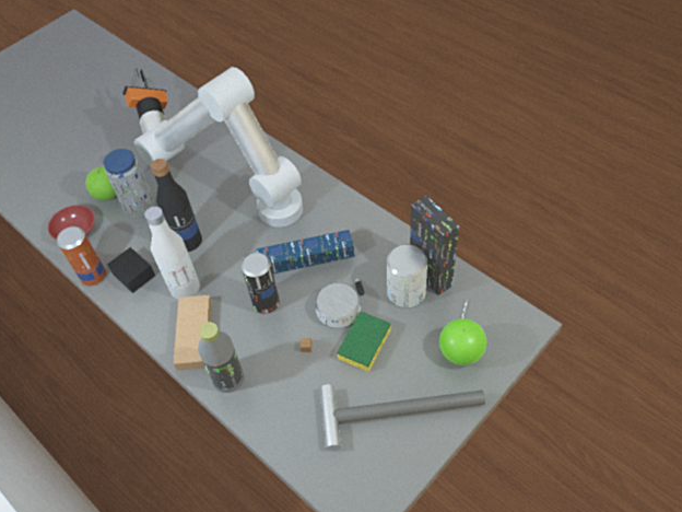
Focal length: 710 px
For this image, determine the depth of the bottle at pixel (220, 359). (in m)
1.19
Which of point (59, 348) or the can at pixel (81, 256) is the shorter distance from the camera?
can at pixel (81, 256)
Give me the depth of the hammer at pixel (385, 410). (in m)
1.22
